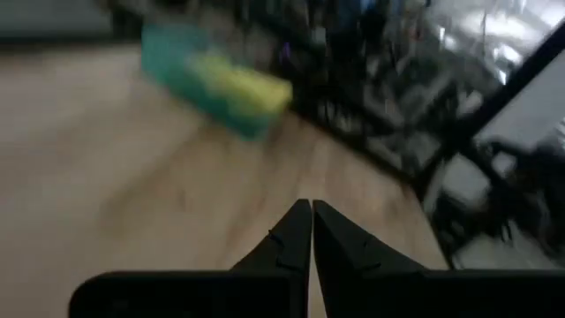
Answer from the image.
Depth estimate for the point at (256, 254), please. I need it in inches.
Roughly 2.5 inches.
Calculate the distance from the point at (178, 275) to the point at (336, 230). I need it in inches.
Roughly 2.0 inches.
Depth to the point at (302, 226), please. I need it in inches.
Roughly 3.2 inches.
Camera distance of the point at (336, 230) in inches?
Roughly 3.1 inches.
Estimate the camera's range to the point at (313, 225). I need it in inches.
Roughly 3.6 inches.
